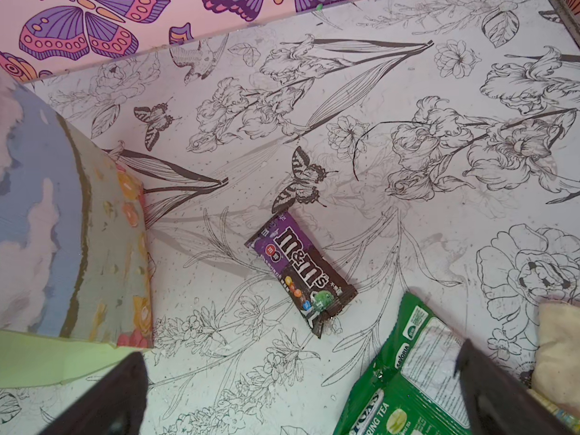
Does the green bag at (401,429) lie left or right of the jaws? right
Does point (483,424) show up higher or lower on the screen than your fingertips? lower
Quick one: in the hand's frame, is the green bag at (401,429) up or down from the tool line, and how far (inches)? down by 6.9 inches
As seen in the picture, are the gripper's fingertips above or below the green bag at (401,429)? above
